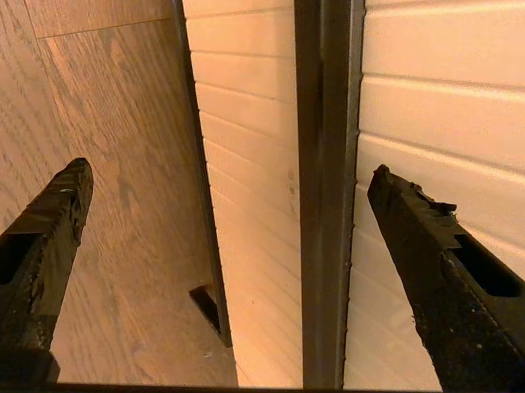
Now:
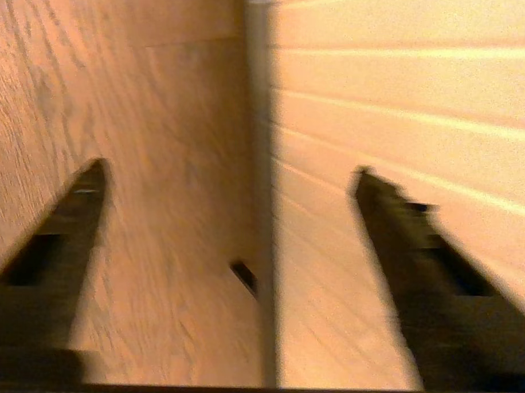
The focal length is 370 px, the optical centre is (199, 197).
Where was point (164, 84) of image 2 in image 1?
[78, 86]
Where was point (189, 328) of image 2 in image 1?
[148, 368]
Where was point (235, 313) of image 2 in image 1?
[202, 343]
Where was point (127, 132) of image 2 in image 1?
[35, 152]
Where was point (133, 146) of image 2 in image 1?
[46, 169]
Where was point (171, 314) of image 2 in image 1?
[124, 358]
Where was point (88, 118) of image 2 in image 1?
out of view
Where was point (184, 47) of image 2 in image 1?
[100, 34]
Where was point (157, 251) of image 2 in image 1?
[96, 291]
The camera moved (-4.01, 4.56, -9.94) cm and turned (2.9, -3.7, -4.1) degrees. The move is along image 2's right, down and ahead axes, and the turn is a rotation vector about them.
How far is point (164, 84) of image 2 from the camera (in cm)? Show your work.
Match in image 1: (78, 86)
Lens distortion: small
Corrected for the turn = (78, 86) rotated by (-2.9, 3.7, 4.1) degrees = (113, 101)
Shift in x = 113 - 164 = -51 px
Pixels from centre = 113 - 199 = -86 px
Depth = (focal length * move right - pixels from centre * move ahead) / shift = (370 * (-4.01) - (-86) * (-9.94)) / (-51) = (-1483.7 - 854.84) / (-51) = -2338.54 / (-51) = 45.9 cm
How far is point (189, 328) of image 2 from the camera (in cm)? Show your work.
Match in image 1: (148, 368)
Lens distortion: small
Corrected for the turn = (148, 368) rotated by (-2.9, 3.7, 4.1) degrees = (158, 386)
Shift in y = 386 - 328 = 58 px
Pixels from centre = 386 - 197 = 189 px
Depth = (focal length * move down - pixels from centre * move ahead) / shift = (370 * 4.56 - 189 * (-9.94)) / 58 = (1687.2 - (-1878.66)) / 58 = 3565.86 / 58 = 61.5 cm
